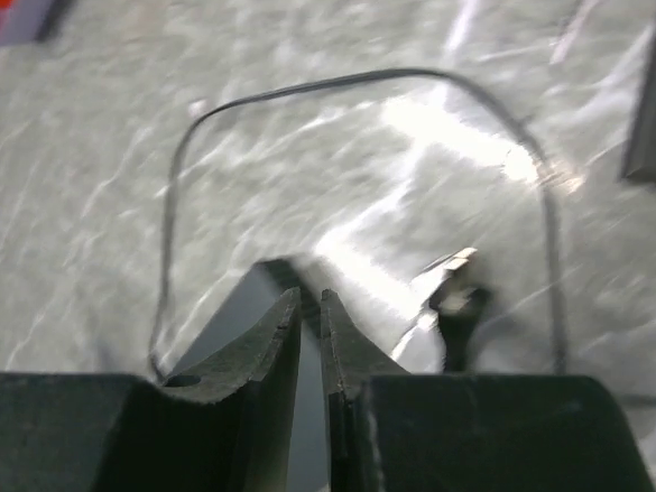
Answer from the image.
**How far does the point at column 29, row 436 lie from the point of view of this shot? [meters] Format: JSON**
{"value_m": 0.031}

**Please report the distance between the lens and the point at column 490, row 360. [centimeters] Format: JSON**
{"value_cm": 17.6}

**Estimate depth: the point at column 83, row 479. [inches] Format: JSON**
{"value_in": 1.3}

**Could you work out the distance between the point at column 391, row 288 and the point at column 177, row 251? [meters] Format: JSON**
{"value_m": 0.154}

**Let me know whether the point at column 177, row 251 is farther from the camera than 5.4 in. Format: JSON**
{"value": true}

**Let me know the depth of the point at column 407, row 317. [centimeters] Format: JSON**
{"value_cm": 19.5}

